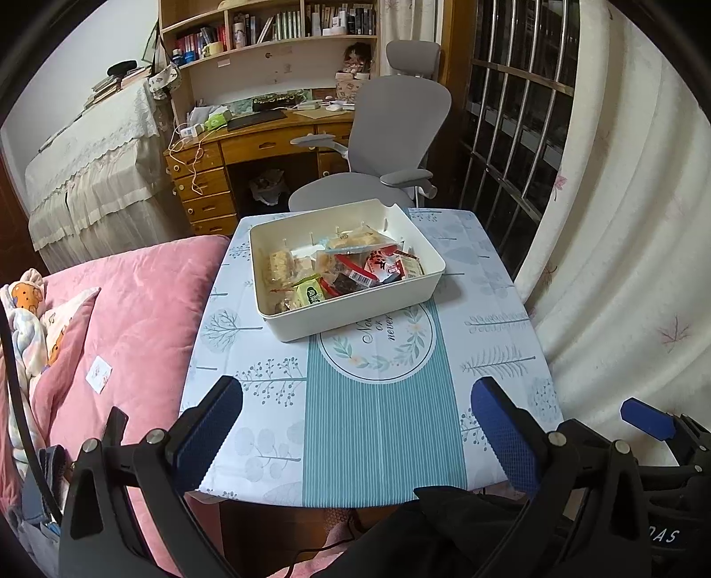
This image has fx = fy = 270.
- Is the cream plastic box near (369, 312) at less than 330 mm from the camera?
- no
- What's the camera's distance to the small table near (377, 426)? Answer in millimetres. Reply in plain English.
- 366 mm from the camera.
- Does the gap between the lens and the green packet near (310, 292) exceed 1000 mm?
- no
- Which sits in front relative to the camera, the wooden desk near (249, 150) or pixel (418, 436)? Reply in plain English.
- Pixel (418, 436), by the look of it.
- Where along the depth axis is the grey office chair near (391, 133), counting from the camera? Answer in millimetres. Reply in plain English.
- That's 969 mm.
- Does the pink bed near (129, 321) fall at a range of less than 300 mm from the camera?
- no
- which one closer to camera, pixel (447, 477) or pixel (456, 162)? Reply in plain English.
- The nearer one is pixel (447, 477).
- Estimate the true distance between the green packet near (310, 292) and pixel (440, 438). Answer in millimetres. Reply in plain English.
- Approximately 298 mm.
